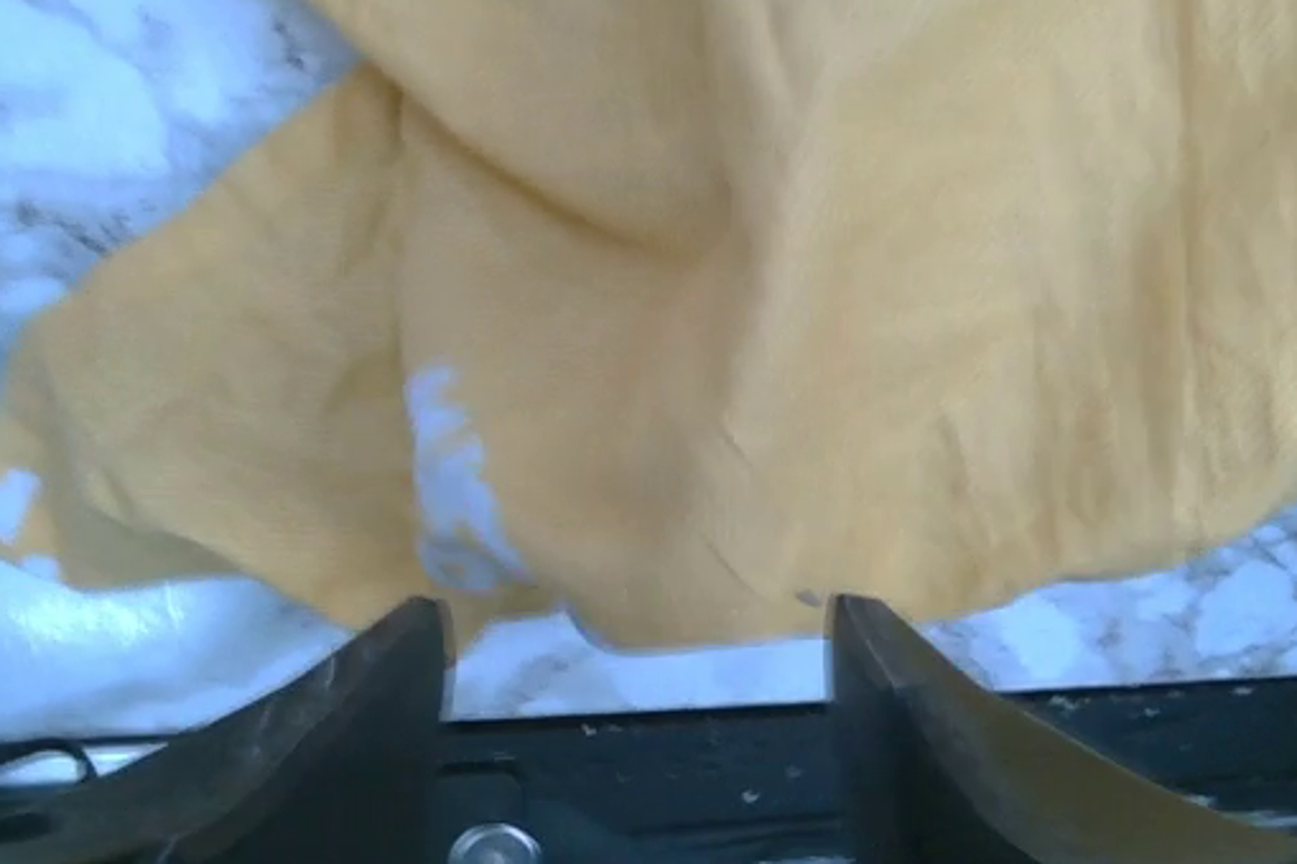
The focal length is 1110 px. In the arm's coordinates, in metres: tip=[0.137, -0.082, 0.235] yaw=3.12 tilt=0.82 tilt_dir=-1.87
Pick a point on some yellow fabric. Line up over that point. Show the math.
Yellow fabric: pixel (916, 217)
Spot straight below the gripper: (477, 474)
Error right in the image: about 0.078 m
Error up in the image: about 0.066 m
Image right, in the arm's axes = (cos(yaw), sin(yaw)) = (cos(3.12), sin(3.12)) = (-1.000, 0.022)
Image up, in the arm's axes = (-sin(yaw), cos(yaw)) = (-0.022, -1.000)
Move = error right * image right + error up * image up = 0.078 * (-1.000, 0.022) + 0.066 * (-0.022, -1.000) = (-0.079, -0.064) m
New position = tip + move = (0.137, -0.082) + (-0.079, -0.064) = (0.058, -0.146) m
Length of the move = sqrt((-0.079)^2 + (-0.064)^2) = 0.102 m
Lined up before moving (within 0.02 m)? 0.102 >= 0.02, so no
